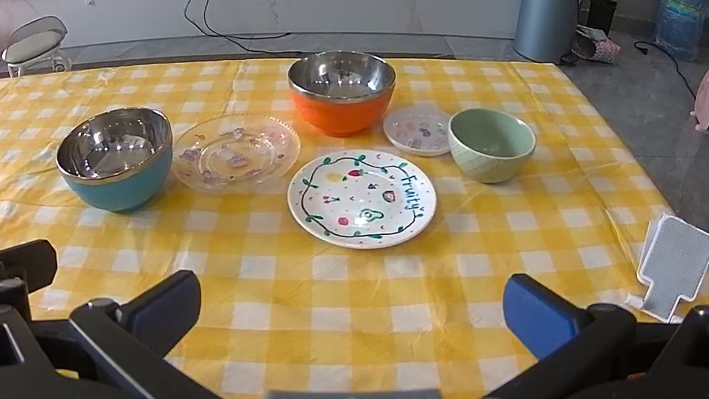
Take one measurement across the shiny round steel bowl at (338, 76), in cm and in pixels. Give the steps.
Physical span ≈ 12.8 cm
Edges: (288, 77), (395, 77)
Apparent span = 395 - 288 = 107 px
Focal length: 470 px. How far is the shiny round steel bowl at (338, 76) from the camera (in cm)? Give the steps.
Distance from the camera = focal length * physical span / apparent span = 470 * 12.8 / 107 = 56.2 cm
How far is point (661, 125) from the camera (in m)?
1.40
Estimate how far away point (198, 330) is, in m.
0.34
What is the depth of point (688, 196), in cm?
110.1
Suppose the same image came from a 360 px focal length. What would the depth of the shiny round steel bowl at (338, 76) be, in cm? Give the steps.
Distance from the camera = focal length * physical span / apparent span = 360 * 12.8 / 107 = 43.1 cm
